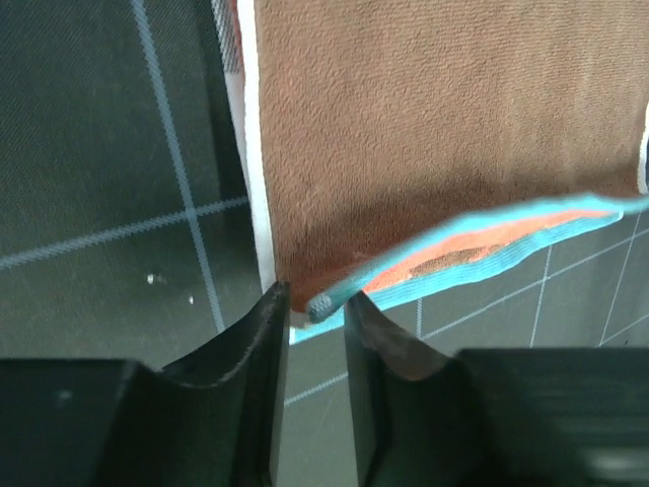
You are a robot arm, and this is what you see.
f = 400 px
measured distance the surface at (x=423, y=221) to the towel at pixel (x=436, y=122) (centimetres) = 4.3
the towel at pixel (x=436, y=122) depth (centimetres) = 16.6
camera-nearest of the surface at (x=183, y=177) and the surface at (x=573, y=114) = surface at (x=183, y=177)
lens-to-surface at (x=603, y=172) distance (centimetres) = 23.3
